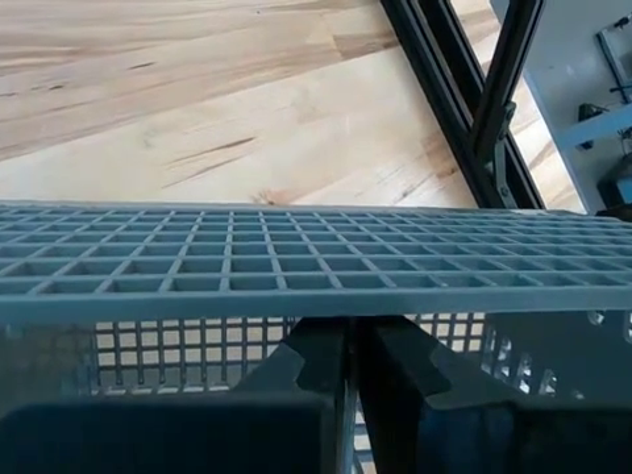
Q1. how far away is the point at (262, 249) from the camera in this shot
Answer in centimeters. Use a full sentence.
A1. Along the camera's viewing axis, the point at (262, 249) is 11.3 cm out.

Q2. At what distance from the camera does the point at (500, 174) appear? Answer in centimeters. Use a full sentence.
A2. The estimated depth of the point at (500, 174) from the camera is 39.2 cm.

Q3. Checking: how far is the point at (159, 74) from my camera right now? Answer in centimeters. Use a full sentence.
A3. From the lens, the point at (159, 74) is about 26.9 cm away.

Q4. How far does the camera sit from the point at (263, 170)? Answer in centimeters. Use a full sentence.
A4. The estimated depth of the point at (263, 170) from the camera is 29.5 cm.

